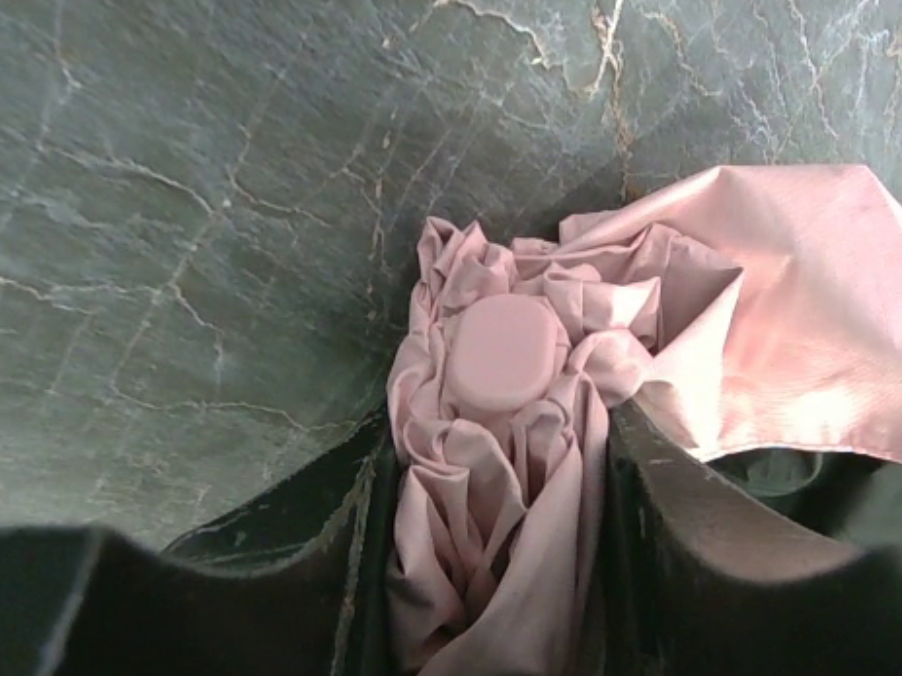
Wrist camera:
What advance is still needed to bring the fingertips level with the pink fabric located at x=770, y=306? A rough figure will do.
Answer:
Approximately 5 mm.
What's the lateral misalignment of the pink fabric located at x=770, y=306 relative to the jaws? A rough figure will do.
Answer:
Probably 47 mm right.
